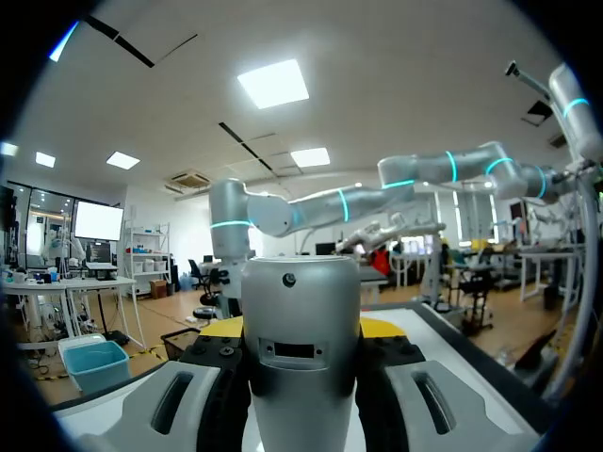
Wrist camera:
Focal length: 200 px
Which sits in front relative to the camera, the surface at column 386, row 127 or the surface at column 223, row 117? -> I'd say the surface at column 223, row 117.
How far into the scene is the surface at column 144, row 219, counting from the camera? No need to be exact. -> It's 3.6 meters away.
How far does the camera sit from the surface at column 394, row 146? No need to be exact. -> I'd say 2.9 meters.
